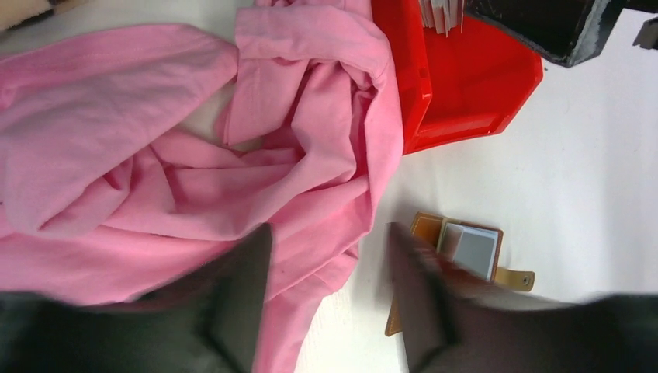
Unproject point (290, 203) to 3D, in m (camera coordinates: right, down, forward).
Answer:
(-0.031, 0.012, 0.236)

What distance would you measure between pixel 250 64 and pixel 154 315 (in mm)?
196

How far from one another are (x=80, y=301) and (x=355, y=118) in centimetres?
21.7

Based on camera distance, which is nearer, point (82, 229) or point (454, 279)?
point (454, 279)

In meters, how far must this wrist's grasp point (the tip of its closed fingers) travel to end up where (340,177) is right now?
0.102

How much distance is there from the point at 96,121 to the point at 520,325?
0.664ft

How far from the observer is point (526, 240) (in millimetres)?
378

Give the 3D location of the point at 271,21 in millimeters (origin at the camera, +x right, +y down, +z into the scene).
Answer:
(-39, -105, 211)

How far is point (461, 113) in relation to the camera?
0.333 meters

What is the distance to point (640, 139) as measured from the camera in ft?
1.462

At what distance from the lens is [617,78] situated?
423mm

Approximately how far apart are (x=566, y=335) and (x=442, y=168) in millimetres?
296

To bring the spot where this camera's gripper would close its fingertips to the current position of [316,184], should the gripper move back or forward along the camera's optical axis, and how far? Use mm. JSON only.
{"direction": "forward", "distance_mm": 85}

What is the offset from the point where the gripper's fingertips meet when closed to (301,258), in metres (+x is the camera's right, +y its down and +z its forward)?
(-0.023, 0.036, 0.111)

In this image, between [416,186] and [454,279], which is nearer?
[454,279]

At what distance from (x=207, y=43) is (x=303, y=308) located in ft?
0.687

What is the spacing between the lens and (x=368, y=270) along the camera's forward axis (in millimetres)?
309

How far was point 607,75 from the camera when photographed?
417mm

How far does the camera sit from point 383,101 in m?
0.248

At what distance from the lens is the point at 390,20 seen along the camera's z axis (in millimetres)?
242

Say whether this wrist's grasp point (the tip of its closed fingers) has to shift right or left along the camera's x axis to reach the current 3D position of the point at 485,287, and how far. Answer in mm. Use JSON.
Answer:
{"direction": "right", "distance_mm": 37}

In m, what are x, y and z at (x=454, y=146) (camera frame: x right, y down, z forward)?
(0.121, -0.041, 0.338)

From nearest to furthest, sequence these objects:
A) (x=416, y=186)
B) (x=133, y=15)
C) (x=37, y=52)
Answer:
1. (x=37, y=52)
2. (x=133, y=15)
3. (x=416, y=186)

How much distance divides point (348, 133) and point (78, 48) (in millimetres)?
188

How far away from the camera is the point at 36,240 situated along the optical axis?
0.654 ft

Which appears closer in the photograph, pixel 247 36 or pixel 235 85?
pixel 247 36

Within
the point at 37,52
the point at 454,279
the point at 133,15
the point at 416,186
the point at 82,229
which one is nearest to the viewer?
the point at 454,279
